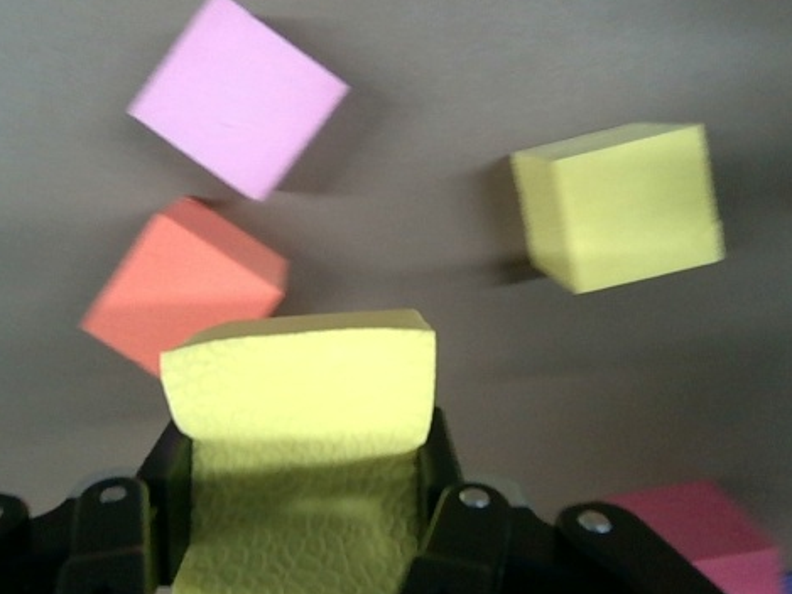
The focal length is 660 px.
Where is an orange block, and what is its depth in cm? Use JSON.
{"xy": [195, 272], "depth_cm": 26.8}
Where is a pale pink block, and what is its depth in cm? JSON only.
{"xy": [235, 95], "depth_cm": 25.9}
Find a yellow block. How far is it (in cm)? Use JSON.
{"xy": [303, 410], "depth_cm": 13.7}
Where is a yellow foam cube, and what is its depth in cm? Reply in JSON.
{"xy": [618, 203], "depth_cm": 27.3}
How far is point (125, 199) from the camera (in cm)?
32.4
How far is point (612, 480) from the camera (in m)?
0.356
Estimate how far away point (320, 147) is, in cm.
32.4
